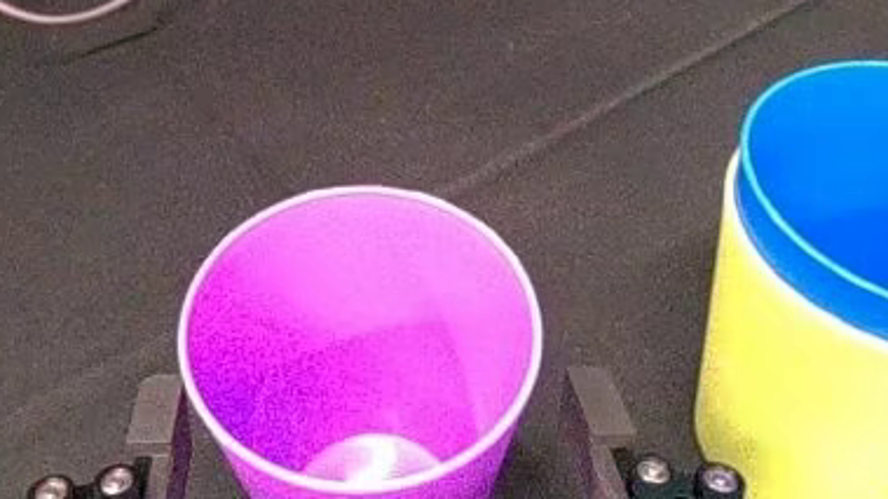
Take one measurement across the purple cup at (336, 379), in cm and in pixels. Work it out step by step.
Actual size ≈ 6.0 cm
Edge pixels: (180, 319), (507, 446)
Size in pixels = sqrt((507 - 180)^2 + (446 - 319)^2) = 351 px
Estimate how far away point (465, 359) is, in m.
0.198
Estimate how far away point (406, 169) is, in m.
0.302
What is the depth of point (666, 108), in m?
0.315
